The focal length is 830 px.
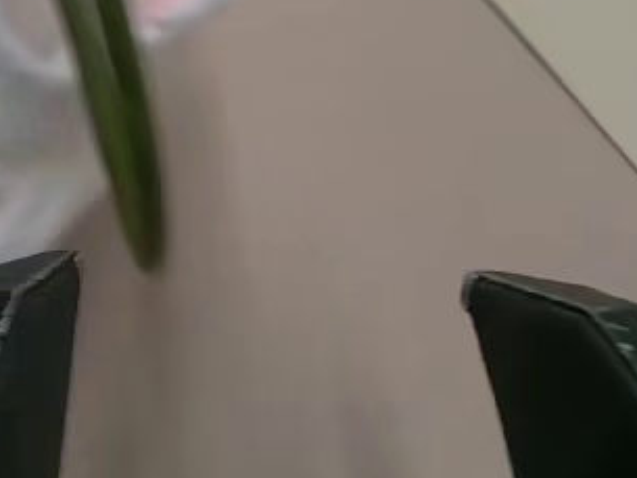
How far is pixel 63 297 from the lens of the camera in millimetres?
93

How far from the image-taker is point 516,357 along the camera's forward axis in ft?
0.307

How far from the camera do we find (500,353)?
0.099 meters

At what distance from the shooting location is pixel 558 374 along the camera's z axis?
0.083m

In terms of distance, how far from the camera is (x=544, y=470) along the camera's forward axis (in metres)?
0.086

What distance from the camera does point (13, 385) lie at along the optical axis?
0.069m
